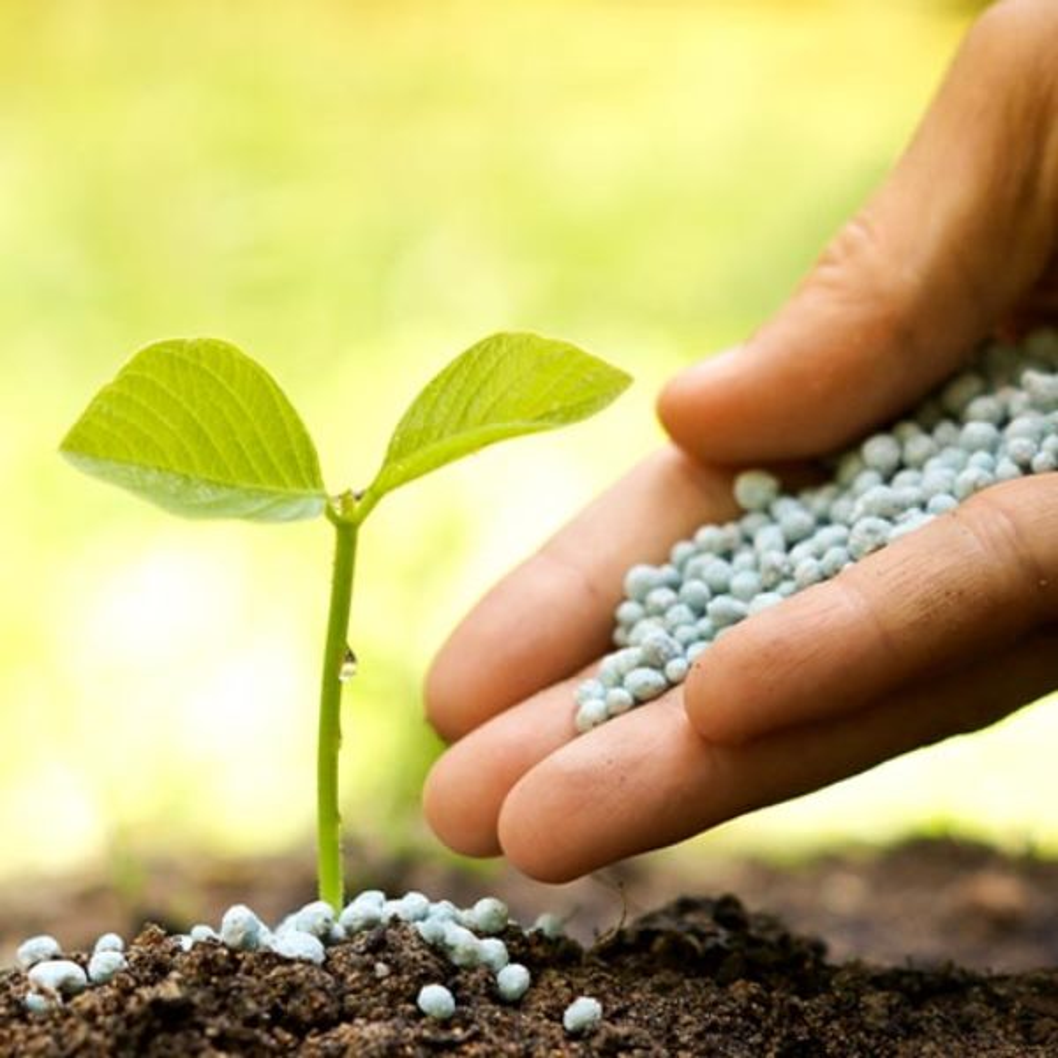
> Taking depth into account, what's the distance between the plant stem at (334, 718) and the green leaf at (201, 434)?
About 4.2 cm
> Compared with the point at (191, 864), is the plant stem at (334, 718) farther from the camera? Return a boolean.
False
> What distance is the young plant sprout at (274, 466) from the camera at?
About 37.4 cm
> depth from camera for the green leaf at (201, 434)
About 37.1 cm
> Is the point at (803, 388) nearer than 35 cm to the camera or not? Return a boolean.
False
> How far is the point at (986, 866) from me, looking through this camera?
About 52.4 cm
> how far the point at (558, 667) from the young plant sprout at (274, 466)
About 8.3 cm
